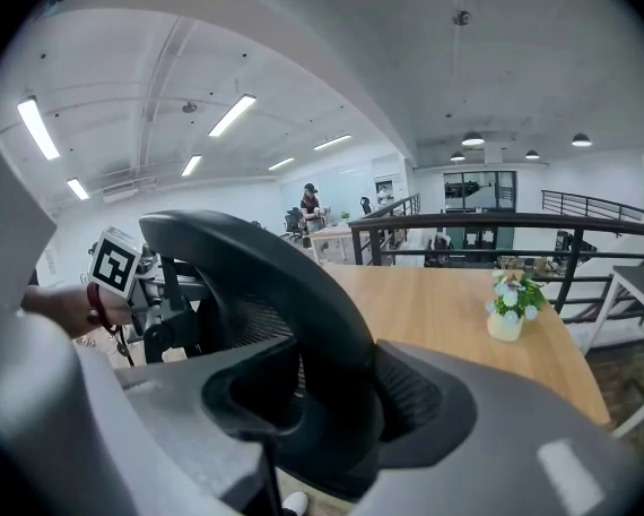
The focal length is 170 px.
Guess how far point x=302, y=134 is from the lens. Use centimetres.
Approximately 510.7 centimetres
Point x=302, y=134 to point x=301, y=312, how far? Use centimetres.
Approximately 662.5 centimetres
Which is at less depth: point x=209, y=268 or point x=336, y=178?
Point x=209, y=268
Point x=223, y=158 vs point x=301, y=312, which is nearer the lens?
Point x=301, y=312
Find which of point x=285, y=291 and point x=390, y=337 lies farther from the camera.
Point x=390, y=337
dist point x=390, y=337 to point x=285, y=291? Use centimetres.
Approximately 53.7 centimetres
